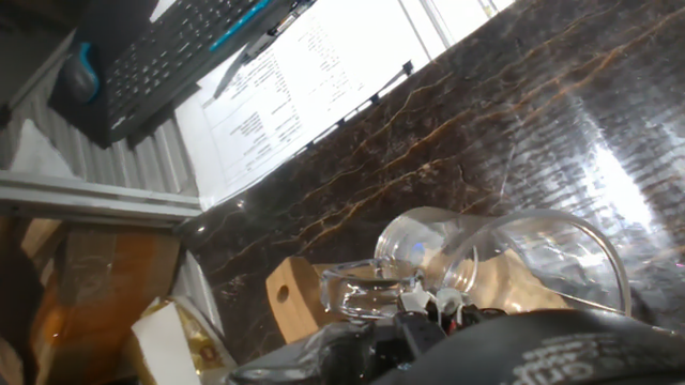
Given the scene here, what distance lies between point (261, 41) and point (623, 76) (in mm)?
389

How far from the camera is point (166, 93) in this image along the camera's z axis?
632 mm

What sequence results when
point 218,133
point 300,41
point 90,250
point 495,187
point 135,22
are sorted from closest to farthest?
point 495,187 < point 90,250 < point 300,41 < point 218,133 < point 135,22

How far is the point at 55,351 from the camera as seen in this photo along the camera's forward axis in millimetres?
512

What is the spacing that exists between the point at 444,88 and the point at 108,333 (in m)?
0.457

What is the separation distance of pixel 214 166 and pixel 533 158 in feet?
1.239

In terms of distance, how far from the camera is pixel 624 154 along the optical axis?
1.222 feet

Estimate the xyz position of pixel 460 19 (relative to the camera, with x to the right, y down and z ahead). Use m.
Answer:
(0.105, -0.166, 0.459)

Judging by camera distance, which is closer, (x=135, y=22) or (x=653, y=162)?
(x=653, y=162)

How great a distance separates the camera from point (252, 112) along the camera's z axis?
584 millimetres

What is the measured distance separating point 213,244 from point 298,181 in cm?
14.0

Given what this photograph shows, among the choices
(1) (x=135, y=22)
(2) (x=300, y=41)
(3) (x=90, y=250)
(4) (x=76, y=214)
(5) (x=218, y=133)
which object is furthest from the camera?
(1) (x=135, y=22)

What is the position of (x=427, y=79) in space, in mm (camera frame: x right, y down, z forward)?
(75, -112, 468)

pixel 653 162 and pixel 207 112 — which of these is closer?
pixel 653 162

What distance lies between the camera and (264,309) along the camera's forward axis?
20.99 inches

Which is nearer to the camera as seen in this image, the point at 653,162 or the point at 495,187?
the point at 653,162

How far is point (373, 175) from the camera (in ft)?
1.593

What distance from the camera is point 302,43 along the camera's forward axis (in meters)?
0.556

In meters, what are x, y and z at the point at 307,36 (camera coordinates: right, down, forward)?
(-0.048, -0.181, 0.554)

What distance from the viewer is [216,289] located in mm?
574

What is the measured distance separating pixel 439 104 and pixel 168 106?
1.287 ft

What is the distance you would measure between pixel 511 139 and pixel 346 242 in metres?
0.186

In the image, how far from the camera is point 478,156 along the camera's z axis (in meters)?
0.432
